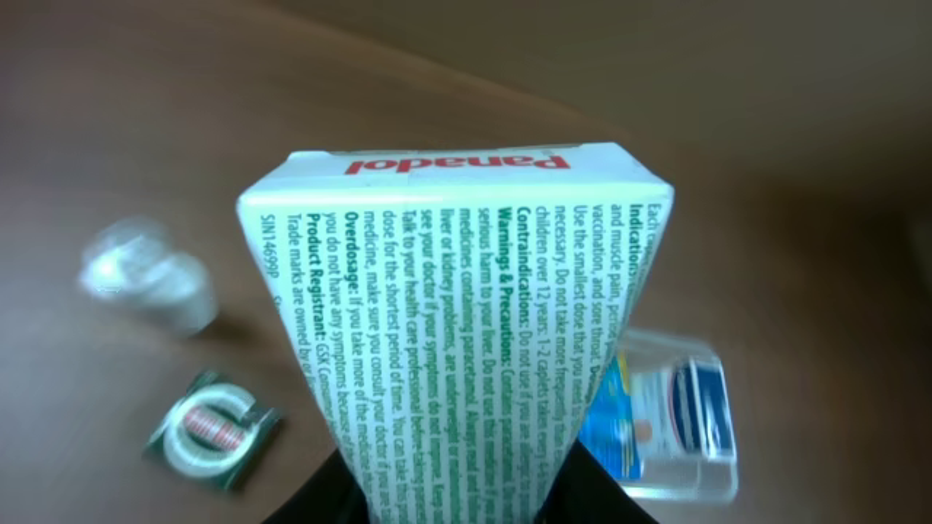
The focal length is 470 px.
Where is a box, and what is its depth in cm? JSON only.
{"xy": [455, 261], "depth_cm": 5.7}
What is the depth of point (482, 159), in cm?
6.6
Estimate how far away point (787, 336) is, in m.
0.619
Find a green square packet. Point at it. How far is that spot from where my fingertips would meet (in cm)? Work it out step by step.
Where the fingertips would meet: at (462, 430), depth ≈ 9.5 cm
Green square packet: at (208, 438), depth ≈ 32.7 cm
Forward = object depth - fingertip depth = 32.7 - 9.5 = 23.2 cm
Right of the fingertips ≈ -17.9 cm
Down from the fingertips ≈ 8.9 cm
Total distance = √(forward² + right² + down²) = √(23.2² + (-17.9)² + 8.9²) = 30.6 cm
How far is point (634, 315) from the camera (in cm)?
53.9
